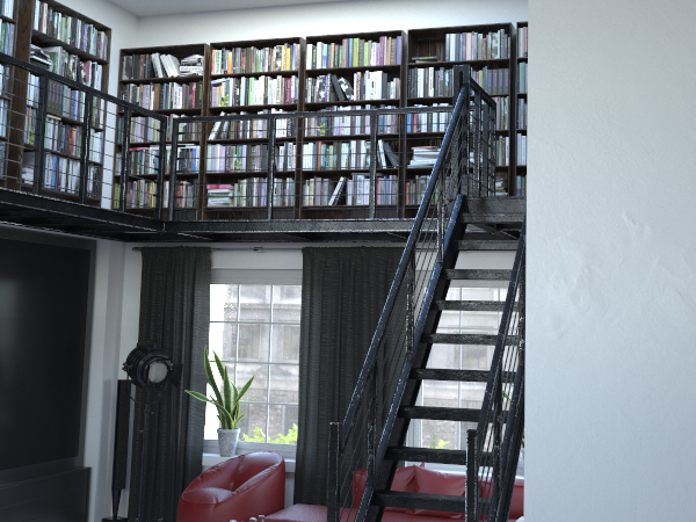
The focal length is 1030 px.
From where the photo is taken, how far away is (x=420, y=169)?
8.24 metres

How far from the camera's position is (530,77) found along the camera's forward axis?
352 centimetres

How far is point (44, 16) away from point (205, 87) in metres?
1.60

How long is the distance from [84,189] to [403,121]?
2.63 metres

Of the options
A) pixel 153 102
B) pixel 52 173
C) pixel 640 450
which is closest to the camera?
pixel 640 450

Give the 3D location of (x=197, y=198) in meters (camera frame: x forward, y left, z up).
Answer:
(8.84, 1.28, 0.53)

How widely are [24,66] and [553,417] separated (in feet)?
14.8

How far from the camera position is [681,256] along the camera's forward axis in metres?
3.31

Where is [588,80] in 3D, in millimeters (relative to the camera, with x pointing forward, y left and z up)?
(3449, -821, 614)

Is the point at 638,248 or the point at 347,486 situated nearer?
the point at 638,248

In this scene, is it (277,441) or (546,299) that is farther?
(277,441)

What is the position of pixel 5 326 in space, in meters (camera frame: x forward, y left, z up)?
(8.04, 2.63, -0.50)

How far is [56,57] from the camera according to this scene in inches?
312

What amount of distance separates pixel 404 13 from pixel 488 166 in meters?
1.63

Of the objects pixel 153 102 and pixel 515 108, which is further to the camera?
pixel 153 102

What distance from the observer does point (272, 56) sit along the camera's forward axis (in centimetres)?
872

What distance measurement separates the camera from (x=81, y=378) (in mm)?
8989

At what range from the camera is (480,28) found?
8150 mm

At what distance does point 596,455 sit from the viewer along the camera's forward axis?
3365 millimetres

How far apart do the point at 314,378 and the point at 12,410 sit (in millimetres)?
2370

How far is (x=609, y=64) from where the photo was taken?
135 inches

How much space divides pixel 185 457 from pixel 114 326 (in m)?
1.33

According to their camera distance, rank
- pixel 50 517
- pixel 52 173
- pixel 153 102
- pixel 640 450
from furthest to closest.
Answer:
pixel 153 102, pixel 50 517, pixel 52 173, pixel 640 450
